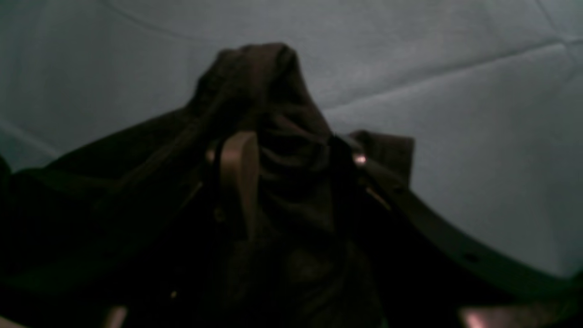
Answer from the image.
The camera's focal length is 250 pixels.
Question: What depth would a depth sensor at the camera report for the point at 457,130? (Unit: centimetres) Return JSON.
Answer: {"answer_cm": 18.4}

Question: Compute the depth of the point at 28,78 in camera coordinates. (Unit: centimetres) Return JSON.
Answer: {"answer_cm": 19.4}

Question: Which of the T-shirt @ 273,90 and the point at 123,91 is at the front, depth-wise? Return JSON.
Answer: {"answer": "T-shirt @ 273,90"}

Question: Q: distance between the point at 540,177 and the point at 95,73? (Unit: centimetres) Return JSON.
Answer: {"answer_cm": 34.1}

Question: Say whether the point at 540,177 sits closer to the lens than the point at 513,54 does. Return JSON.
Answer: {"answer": true}

